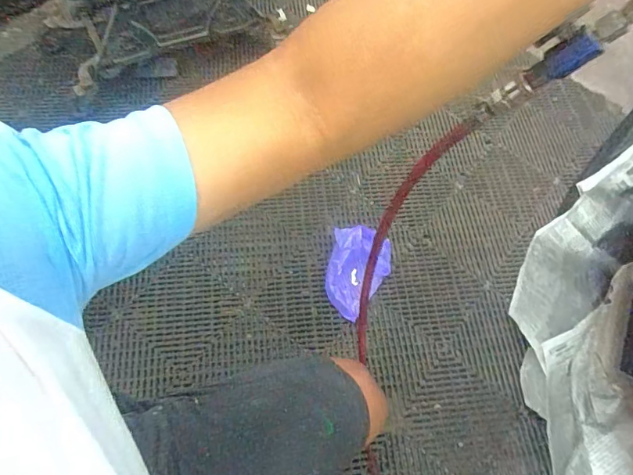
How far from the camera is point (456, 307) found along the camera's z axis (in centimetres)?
103.8

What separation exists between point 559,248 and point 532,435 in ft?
1.35

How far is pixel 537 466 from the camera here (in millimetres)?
904

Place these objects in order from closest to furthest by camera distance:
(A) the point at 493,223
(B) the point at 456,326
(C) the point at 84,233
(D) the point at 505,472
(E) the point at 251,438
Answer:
(C) the point at 84,233, (E) the point at 251,438, (D) the point at 505,472, (B) the point at 456,326, (A) the point at 493,223

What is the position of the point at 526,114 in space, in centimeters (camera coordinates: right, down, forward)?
(59.7, -34.8, 125.6)

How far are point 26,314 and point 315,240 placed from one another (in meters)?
0.88

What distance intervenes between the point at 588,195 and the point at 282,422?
675mm

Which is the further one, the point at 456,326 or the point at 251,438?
the point at 456,326

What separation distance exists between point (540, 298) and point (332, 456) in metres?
0.55

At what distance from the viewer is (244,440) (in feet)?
1.86

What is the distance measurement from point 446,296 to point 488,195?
0.32 metres

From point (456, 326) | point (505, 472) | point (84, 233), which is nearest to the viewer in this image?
point (84, 233)

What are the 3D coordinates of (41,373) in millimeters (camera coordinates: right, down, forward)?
(-146, 72, 236)

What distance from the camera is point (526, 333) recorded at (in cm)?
92.8

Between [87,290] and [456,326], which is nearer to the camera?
[87,290]

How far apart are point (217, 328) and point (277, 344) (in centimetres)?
13.8

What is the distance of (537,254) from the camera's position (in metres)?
0.89

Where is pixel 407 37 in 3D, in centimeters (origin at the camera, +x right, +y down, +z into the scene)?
(5.2, -11.4, 25.2)

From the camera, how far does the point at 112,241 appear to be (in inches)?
9.36

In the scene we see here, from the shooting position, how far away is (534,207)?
1.19 metres

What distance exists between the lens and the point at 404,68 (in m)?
0.27

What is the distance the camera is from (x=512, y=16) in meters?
0.24

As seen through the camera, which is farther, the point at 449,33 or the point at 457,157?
the point at 457,157
